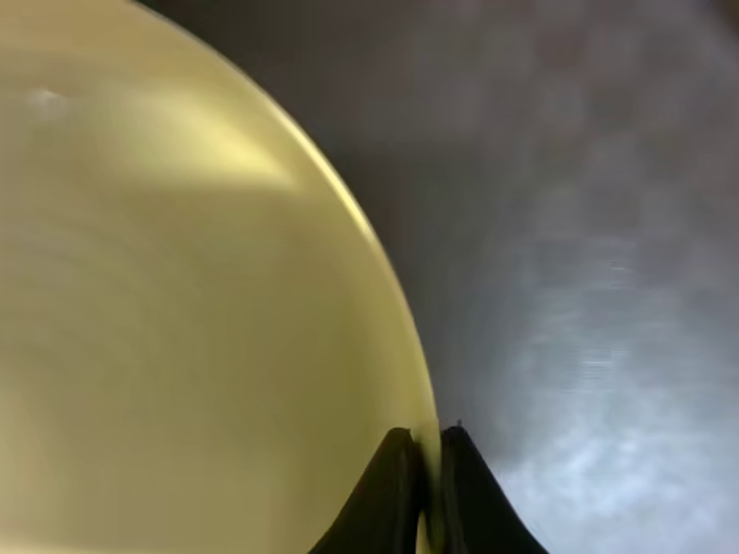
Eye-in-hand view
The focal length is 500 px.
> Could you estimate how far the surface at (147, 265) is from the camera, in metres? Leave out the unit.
0.117
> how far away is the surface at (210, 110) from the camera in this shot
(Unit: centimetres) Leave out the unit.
10.9
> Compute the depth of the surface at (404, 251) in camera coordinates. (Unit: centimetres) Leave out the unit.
11.5
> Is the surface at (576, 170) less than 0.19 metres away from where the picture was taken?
yes
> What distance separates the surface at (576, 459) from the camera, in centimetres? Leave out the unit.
11.6
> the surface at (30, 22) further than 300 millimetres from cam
no
